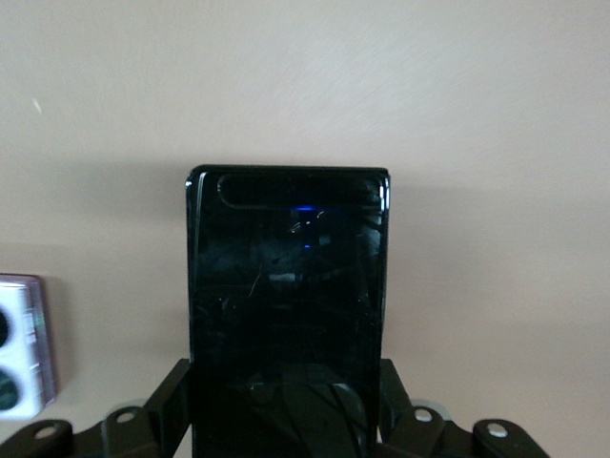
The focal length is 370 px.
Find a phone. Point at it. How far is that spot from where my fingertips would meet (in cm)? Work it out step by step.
Where the fingertips would meet: pixel (284, 373), depth ≈ 16.4 cm
Phone: pixel (289, 240), depth ≈ 13.3 cm
Ahead = object depth - fingertip depth = 13.3 - 16.4 = -3.1 cm
Right of the fingertips ≈ 0.4 cm
Down from the fingertips ≈ -5.9 cm
Total distance = √(ahead² + right² + down²) = √((-3.1)² + 0.4² + (-5.9)²) = 6.7 cm
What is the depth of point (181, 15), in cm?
17.3
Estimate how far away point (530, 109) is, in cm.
18.5
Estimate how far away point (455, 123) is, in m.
0.186
